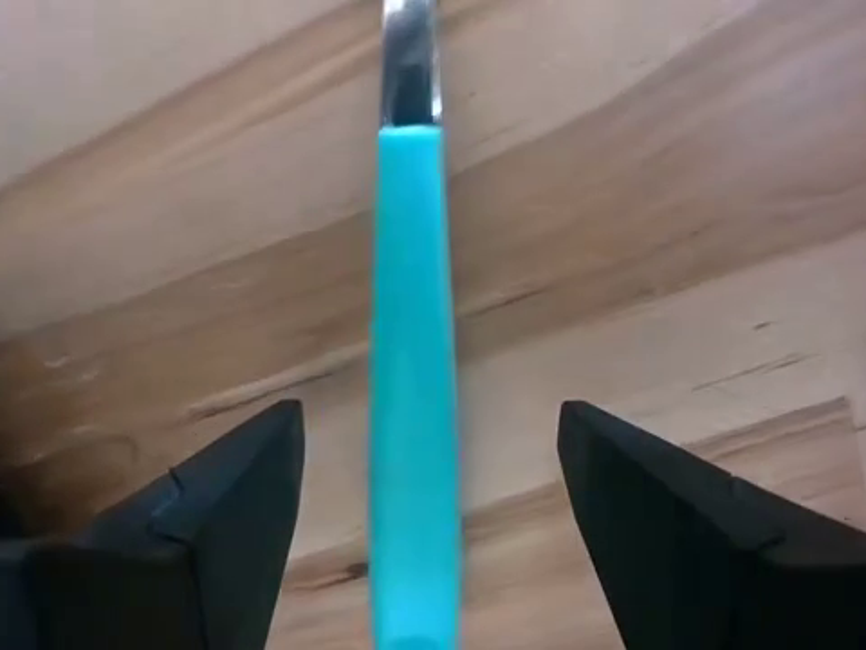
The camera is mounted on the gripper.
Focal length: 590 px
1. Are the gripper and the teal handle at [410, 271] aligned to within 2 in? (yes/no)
yes
